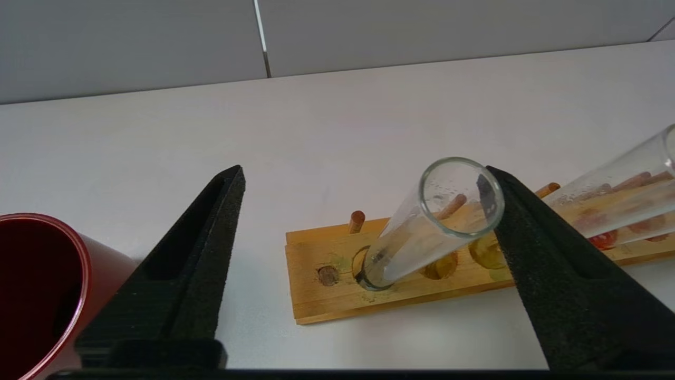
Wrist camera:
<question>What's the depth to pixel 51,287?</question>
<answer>That's 21.5 cm.</answer>
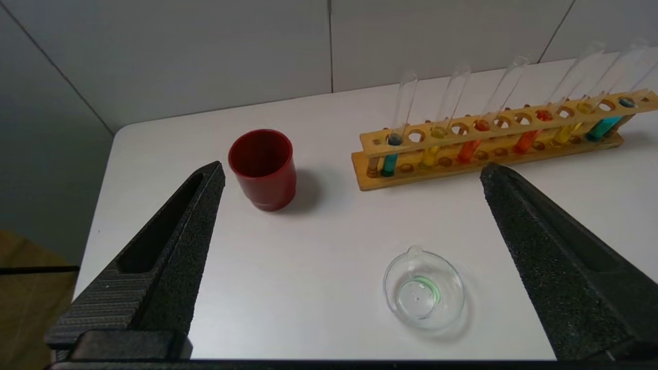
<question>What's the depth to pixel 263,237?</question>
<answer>That's 44.4 cm.</answer>
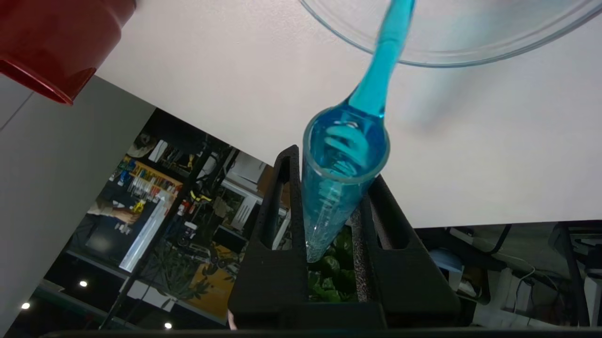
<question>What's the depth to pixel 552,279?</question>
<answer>That's 239.8 cm.</answer>
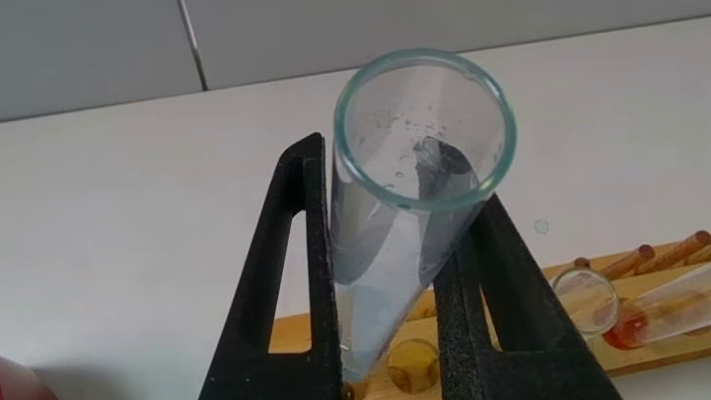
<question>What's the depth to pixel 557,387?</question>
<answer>That's 7.8 cm.</answer>
